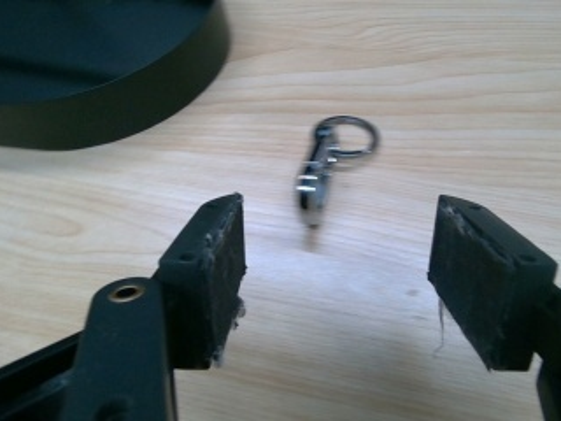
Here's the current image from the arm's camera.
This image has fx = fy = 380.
The range from the camera to the clip at (x=323, y=172) is 6 in.
Point (x=339, y=276) lies at roughly 5 in from the camera.
In this photo, of point (x=446, y=339) and point (x=20, y=230), the more distant one is point (x=20, y=230).
